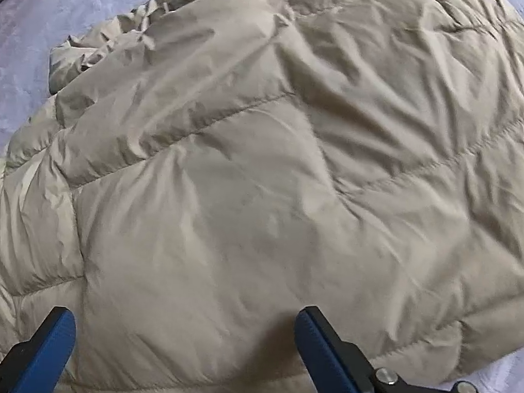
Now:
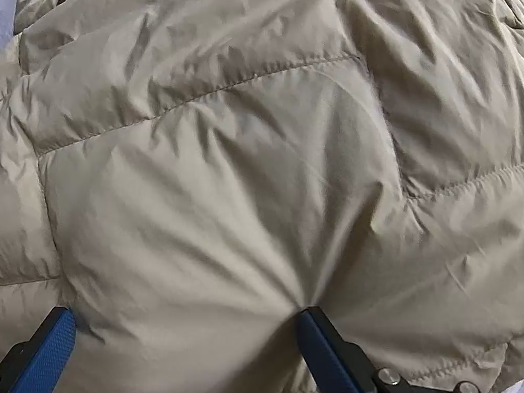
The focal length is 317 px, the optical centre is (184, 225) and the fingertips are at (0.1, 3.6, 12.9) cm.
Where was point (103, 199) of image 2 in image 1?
[110, 218]
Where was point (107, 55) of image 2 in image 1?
[113, 114]
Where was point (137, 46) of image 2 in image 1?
[132, 106]
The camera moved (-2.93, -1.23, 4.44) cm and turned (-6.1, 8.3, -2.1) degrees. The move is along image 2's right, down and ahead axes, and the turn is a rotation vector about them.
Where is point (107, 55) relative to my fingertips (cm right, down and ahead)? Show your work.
In image 1: (113, 114)
Lens distortion: too large to triangulate
Estimated depth ≈ 11.5 cm
Right of the camera ≈ -3.2 cm
Down from the camera ≈ -7.0 cm
From the fingertips = (right, down, depth) − fingertips = (-3.2, -7.0, 11.5) − (0.1, 3.6, 12.9) = (-3.3, -10.6, -1.4) cm
Between the fingers? no
